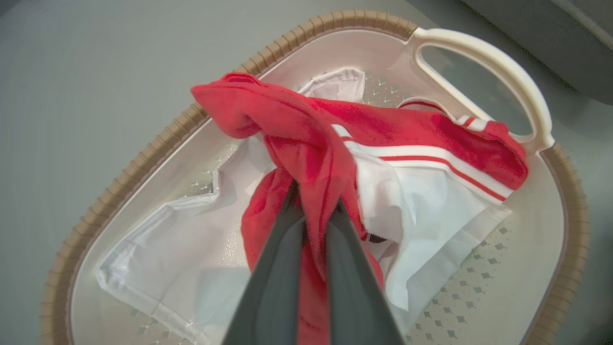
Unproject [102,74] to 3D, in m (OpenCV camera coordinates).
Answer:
(-0.270, -0.119, 0.294)

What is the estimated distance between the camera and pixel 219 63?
30.7 centimetres

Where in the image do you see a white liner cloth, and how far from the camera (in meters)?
(181, 248), 0.184 meters

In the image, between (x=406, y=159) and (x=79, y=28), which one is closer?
(x=406, y=159)

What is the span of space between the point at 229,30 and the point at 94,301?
1.071 feet

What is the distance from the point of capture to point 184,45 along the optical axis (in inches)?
12.16

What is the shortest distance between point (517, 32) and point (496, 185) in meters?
0.252

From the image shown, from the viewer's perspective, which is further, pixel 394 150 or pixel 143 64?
pixel 143 64

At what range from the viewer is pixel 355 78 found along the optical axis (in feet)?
0.656

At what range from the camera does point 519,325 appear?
12.6 centimetres

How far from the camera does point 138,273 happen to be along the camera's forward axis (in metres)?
0.154

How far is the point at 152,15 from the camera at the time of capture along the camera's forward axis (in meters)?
0.315

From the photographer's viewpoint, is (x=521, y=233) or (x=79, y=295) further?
(x=521, y=233)

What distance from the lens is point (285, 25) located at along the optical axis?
0.323 meters

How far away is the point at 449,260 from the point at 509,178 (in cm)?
7.8

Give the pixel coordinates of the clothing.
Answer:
[307,158]

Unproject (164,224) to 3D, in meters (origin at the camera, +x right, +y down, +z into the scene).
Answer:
(-0.105, 0.045, 0.168)

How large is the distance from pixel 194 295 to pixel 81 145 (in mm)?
240

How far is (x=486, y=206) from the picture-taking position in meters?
0.171
